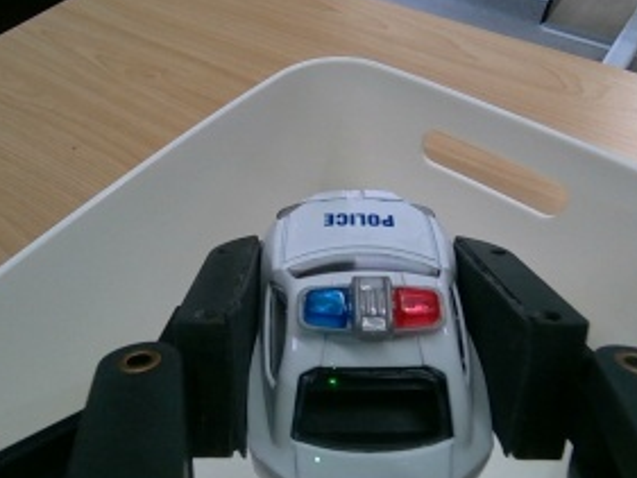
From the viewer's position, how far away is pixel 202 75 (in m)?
0.390

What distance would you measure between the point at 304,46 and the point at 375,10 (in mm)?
85

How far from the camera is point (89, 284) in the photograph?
0.628ft

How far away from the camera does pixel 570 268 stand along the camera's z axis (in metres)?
0.227

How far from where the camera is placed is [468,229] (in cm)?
25.2

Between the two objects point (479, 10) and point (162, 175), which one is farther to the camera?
point (479, 10)

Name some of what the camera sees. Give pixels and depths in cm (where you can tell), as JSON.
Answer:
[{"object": "bin", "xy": [617, 216], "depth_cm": 19.9}, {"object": "white toy police car", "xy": [366, 318]}]

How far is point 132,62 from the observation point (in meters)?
0.404

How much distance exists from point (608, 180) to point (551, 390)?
15.3 cm

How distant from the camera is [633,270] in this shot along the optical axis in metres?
0.205

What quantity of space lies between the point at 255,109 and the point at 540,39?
162.4cm

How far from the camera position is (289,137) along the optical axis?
250mm

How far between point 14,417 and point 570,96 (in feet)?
1.288

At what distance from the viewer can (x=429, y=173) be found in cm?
24.7

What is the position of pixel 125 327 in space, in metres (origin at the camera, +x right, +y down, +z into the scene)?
(-0.085, 0.039, 0.217)

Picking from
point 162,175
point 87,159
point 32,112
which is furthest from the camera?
point 32,112

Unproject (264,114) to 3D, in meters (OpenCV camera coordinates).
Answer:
(-0.025, -0.058, 0.229)

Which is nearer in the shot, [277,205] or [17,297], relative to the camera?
[17,297]
